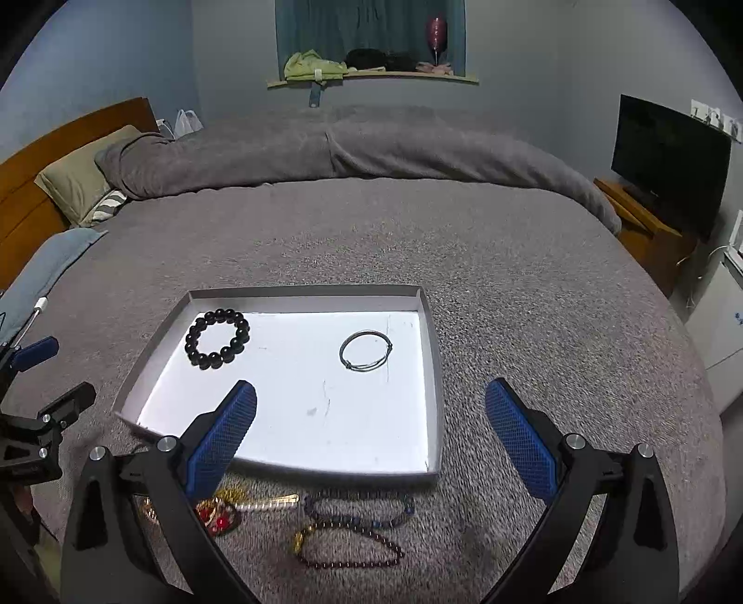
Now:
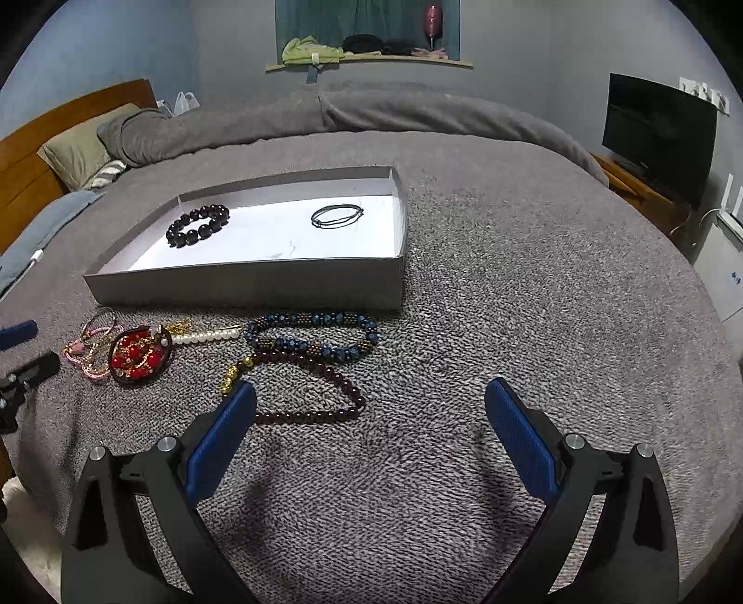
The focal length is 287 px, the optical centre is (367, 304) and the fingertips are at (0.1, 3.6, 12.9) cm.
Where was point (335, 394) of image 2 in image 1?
[382, 550]
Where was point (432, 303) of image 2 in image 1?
[458, 477]
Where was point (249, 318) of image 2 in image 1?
[301, 487]
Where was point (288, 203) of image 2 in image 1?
[310, 315]
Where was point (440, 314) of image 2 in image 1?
[464, 488]
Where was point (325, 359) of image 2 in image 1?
[373, 527]
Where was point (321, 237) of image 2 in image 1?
[353, 384]
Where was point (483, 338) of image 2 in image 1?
[495, 506]
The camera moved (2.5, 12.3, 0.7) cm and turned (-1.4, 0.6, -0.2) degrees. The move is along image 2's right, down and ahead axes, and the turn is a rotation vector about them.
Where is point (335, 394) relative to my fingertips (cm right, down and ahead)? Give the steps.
Same point in image 1: (382, 550)
Lens distortion: too large to triangulate
Estimated depth: about 14.3 cm
Right of the camera: about -1.7 cm
Down from the camera: about 4.7 cm
From the fingertips = (right, down, depth) - fingertips = (-1.7, 4.7, 14.3) - (0.1, 3.6, 12.9) = (-1.8, 1.1, 1.4) cm
Would the fingertips close on that exact spot? maybe
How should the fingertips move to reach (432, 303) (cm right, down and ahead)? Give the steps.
Same point in image 1: (458, 477)
Lens distortion: too large to triangulate
Estimated depth: about 17.4 cm
Right of the camera = (x - centre x) * depth / focal length = (432 - 367) * 17.4 / 287 = 3.9 cm
Down from the camera = (y - centre y) * depth / focal length = (303 - 304) * 17.4 / 287 = -0.1 cm
From the fingertips = (right, down, depth) - fingertips = (3.9, -0.1, 17.4) - (0.1, 3.6, 12.9) = (3.8, -3.7, 4.5) cm
Would the fingertips close on that exact spot? no
